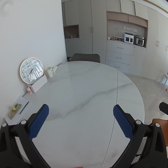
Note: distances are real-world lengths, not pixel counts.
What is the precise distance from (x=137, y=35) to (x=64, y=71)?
2.374 metres

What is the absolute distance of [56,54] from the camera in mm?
1016

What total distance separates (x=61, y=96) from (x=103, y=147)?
47.1 cm

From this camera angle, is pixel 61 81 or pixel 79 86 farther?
pixel 61 81

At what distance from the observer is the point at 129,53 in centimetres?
187.5

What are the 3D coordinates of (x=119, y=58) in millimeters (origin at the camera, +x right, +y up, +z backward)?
(1054, 734, -2100)

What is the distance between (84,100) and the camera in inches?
22.44

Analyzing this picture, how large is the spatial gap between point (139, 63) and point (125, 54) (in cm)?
54.1

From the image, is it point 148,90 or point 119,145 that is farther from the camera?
point 148,90

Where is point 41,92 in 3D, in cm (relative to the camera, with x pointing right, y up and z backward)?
(-38.8, -7.8, -64.3)

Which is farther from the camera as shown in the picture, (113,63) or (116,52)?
(113,63)

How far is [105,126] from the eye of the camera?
403 millimetres

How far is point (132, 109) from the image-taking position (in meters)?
0.477

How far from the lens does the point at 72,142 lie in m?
0.334

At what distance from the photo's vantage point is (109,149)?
29.1 cm

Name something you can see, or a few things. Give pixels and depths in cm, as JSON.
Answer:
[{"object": "small pink bottle", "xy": [29, 90], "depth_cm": 60.9}, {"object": "clock", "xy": [31, 69], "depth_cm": 62.7}, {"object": "grey chair", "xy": [86, 57], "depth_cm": 118.3}, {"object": "paper sheet", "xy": [18, 116], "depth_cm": 42.1}, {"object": "white marble round table", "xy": [82, 82], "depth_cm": 73.9}, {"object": "white box", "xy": [38, 84], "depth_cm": 66.9}]

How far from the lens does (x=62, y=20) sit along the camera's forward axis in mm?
878

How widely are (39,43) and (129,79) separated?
3.435ft
